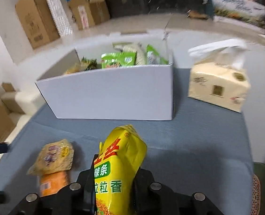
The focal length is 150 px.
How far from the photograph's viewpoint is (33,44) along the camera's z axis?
2.508ft

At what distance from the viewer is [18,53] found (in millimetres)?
696

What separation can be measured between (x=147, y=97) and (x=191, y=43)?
0.249 metres

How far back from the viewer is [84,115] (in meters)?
0.313

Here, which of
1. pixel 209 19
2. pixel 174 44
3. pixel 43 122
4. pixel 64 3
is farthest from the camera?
pixel 64 3

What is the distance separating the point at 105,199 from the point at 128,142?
0.043 m

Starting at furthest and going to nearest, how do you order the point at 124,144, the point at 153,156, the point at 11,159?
the point at 11,159 → the point at 153,156 → the point at 124,144

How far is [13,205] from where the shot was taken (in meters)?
0.168

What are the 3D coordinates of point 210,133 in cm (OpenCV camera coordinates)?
(15.3, 4.5, 25.0)

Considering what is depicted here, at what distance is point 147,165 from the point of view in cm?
22.4

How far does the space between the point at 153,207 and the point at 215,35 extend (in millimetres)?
428

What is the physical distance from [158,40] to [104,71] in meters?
0.251

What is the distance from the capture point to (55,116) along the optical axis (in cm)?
36.0

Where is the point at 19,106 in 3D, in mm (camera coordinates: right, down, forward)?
(-869, -30, 872)

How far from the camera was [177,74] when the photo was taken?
0.411m

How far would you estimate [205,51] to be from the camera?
238mm

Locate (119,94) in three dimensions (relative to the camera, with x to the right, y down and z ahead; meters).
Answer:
(-0.023, -0.023, 0.254)

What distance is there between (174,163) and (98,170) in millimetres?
169

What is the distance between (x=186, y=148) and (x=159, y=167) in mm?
60

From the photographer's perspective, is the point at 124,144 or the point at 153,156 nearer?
the point at 124,144

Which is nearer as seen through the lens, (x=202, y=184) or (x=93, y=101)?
(x=202, y=184)

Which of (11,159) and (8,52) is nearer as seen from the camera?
(11,159)

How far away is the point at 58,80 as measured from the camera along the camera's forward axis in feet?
0.820
